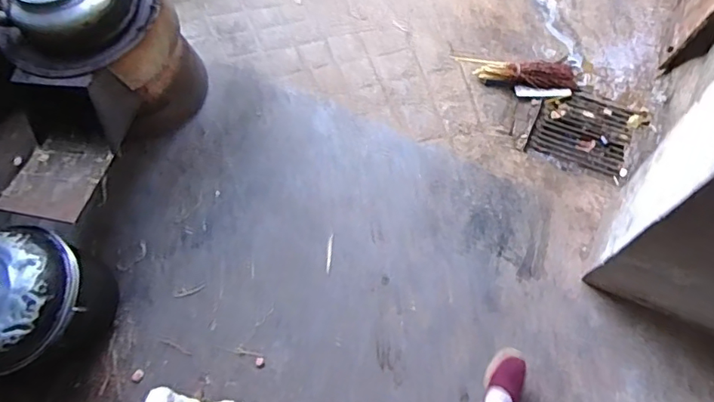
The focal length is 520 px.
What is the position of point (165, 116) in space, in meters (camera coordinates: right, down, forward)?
(-0.549, -0.253, 1.649)

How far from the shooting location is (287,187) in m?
1.555

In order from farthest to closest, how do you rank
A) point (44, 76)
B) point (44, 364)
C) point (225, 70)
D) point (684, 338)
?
point (225, 70), point (44, 364), point (44, 76), point (684, 338)

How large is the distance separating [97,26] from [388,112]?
0.768m

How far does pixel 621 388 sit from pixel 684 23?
3.653 ft

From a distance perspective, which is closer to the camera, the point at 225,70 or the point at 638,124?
the point at 638,124

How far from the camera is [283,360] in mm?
1419

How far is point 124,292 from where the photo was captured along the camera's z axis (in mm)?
1575

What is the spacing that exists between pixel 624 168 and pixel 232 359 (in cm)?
128.9

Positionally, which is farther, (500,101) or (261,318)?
(500,101)

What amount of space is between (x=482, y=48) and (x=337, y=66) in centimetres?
51.3

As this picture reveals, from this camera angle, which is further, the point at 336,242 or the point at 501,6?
the point at 501,6

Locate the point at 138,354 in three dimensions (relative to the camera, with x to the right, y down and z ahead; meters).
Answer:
(-0.567, 0.409, 1.525)

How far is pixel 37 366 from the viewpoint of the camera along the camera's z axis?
1567 mm

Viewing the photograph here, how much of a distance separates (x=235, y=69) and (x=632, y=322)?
1.420 meters

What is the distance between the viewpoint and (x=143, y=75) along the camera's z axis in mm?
1452

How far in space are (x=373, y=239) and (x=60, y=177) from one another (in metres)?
0.809

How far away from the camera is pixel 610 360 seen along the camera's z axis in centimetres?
124.2

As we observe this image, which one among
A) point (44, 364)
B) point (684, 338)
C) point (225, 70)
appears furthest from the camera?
point (225, 70)

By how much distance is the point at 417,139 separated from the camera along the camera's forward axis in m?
1.535

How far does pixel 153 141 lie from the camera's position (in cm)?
167.7

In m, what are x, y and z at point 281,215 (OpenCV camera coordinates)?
(-0.200, 0.040, 1.538)

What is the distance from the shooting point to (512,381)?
1.194 metres
